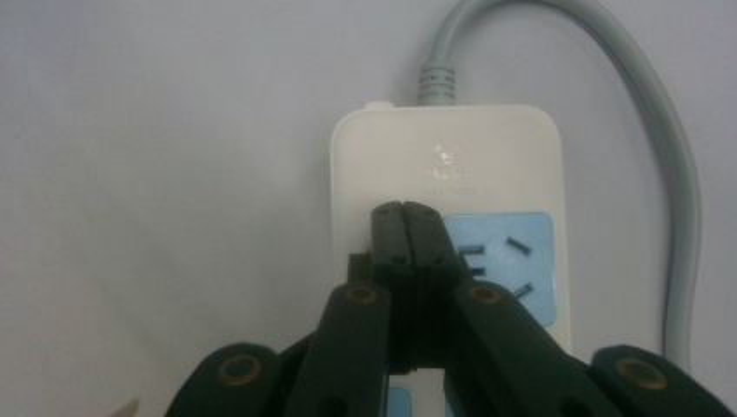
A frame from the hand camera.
Which has more distance from the camera: the spot at pixel column 365, row 129 or the spot at pixel column 225, row 66?
Answer: spot at pixel column 225, row 66
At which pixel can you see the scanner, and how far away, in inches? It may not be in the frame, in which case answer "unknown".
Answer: unknown
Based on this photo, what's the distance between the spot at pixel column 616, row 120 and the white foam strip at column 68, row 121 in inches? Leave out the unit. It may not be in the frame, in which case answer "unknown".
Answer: unknown
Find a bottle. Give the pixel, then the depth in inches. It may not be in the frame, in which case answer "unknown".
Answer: unknown
Point to a white power strip, then give the depth in inches. It may not be in the frame, in which case answer "unknown".
Answer: column 447, row 186, 4.4 in
